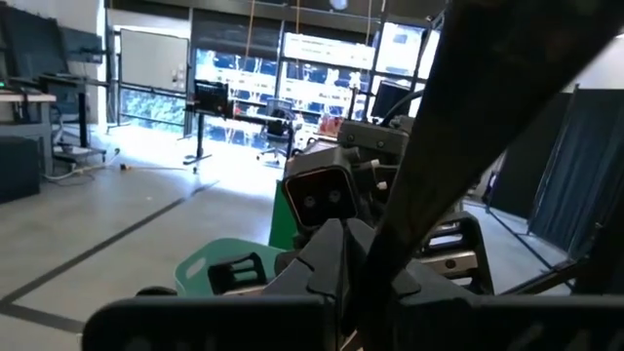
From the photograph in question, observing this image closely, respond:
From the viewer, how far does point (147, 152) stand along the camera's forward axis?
14.338 feet

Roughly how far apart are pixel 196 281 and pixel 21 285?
6.109 ft

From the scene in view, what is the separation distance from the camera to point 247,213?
10.324 ft

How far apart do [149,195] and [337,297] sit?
11.636ft

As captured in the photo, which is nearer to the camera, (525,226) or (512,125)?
(512,125)

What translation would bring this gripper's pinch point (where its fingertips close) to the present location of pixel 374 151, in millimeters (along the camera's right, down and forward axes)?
(41, -42, 163)

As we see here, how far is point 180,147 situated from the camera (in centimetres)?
456.3

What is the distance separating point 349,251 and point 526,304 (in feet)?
0.189

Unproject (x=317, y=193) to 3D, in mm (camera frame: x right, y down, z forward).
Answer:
(1, 10, 219)

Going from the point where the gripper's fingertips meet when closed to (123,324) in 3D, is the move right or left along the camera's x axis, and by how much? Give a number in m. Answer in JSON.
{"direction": "left", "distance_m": 0.032}

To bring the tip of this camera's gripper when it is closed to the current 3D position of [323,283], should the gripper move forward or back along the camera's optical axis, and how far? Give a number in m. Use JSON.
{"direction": "back", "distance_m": 0.047}

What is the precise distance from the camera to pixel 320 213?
224 millimetres

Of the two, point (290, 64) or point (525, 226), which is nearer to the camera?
point (525, 226)

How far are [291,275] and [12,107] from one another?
390.4 cm

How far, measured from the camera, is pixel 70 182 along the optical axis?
10.318ft

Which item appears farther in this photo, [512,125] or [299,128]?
[299,128]

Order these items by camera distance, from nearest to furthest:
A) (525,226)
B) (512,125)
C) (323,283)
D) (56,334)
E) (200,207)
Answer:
(512,125) < (323,283) < (56,334) < (200,207) < (525,226)

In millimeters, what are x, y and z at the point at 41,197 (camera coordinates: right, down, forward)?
(-2418, 165, 2758)

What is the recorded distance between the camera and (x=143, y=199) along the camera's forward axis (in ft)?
10.028

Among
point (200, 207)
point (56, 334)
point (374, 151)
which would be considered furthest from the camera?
point (200, 207)

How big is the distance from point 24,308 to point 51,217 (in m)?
1.135

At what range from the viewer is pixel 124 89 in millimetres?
4615

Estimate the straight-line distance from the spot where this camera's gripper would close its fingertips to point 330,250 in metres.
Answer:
0.031

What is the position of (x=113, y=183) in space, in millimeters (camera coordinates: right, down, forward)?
(-2123, 53, 3299)

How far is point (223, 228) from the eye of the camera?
108.28 inches

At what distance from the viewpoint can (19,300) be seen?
1.625 m

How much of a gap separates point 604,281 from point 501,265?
2.603m
